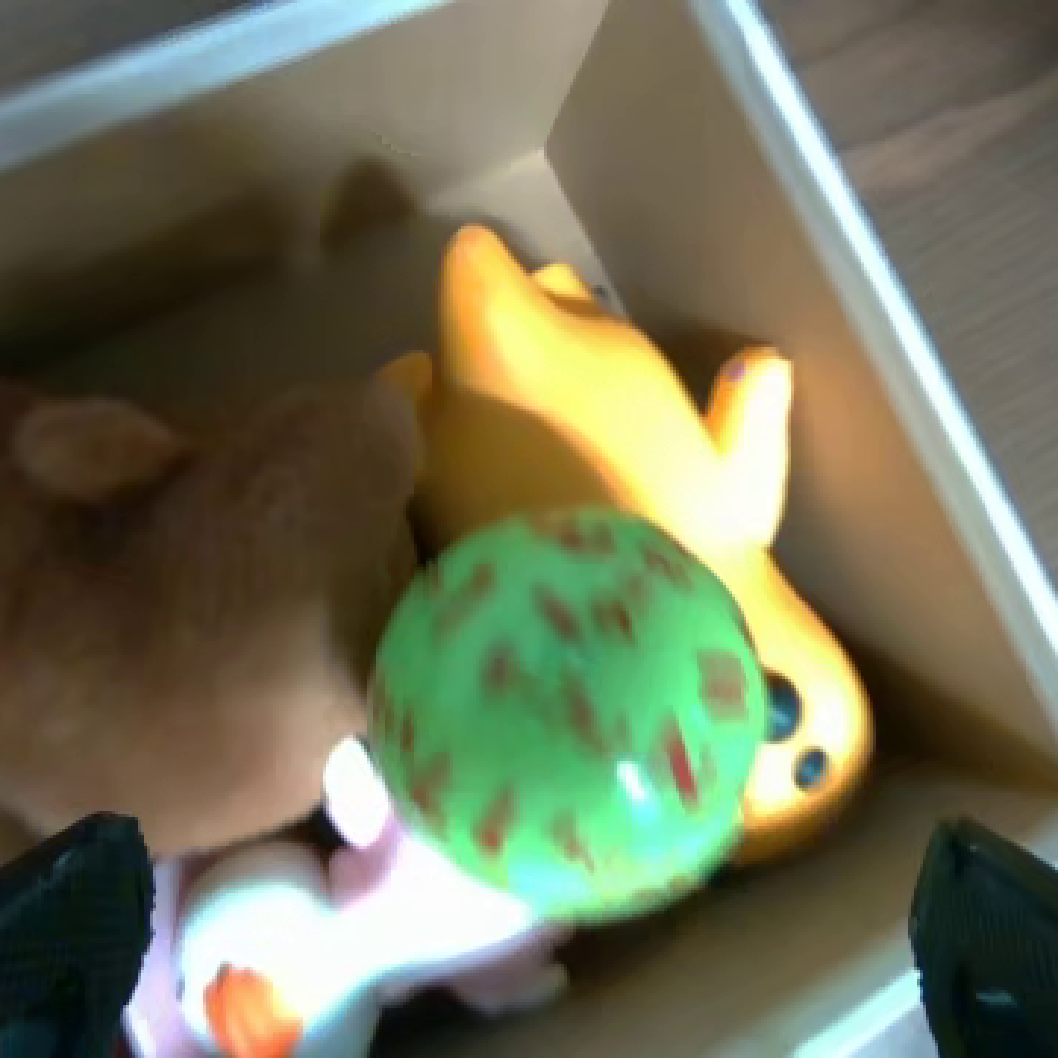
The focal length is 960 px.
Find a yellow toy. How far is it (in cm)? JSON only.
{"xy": [562, 424], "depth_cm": 18.8}
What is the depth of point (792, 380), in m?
0.196
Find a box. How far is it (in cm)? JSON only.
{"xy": [151, 233], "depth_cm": 19.4}
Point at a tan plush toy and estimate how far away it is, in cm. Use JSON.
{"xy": [139, 583], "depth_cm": 15.7}
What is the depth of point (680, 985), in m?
0.173
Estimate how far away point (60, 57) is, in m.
0.237
